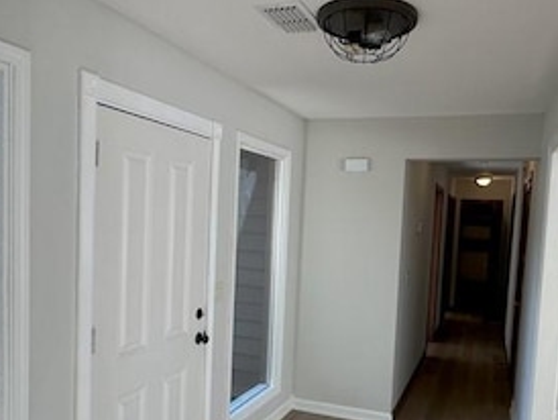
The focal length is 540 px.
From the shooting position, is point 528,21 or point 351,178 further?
point 351,178

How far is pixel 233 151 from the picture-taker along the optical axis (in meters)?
3.23

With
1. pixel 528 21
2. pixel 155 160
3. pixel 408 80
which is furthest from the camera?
pixel 408 80

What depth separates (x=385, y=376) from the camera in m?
4.03

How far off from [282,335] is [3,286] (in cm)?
258

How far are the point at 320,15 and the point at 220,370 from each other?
6.89 ft

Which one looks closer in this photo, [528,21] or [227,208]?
[528,21]

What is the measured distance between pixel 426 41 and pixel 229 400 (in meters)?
2.35

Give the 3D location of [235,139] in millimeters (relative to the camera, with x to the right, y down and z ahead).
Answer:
(-252, -398, 3244)

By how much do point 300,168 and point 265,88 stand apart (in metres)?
0.99

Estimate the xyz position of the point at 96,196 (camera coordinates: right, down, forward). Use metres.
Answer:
(-0.73, -0.04, 2.19)

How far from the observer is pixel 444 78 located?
2.98m

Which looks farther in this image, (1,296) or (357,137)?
(357,137)

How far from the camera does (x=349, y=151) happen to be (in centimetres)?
418

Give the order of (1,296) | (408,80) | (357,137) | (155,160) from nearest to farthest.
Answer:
(1,296) → (155,160) → (408,80) → (357,137)

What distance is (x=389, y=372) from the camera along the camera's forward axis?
13.2ft

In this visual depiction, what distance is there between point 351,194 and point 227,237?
52.2 inches

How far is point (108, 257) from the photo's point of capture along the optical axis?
2.28 meters

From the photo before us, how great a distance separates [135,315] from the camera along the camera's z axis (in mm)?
2454

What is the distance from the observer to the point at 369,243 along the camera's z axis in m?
4.12

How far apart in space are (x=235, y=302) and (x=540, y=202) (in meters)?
2.09

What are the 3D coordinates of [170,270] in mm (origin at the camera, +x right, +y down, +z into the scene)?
(-541, 314, 2691)

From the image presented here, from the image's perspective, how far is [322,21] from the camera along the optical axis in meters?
2.11
